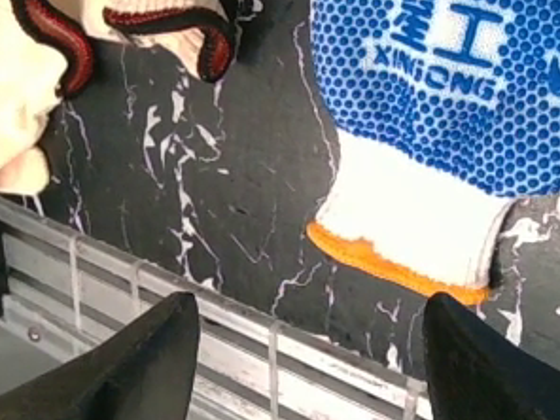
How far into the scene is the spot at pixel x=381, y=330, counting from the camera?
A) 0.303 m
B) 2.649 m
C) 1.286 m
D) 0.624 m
A
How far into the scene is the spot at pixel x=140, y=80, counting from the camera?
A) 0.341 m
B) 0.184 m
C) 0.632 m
A
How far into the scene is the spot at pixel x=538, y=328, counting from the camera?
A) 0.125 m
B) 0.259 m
B
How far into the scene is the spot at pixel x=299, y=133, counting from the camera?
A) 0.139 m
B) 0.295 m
B
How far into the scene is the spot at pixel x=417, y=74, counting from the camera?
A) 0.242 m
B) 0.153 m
A
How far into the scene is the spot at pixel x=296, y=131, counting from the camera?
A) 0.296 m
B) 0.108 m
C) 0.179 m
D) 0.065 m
A
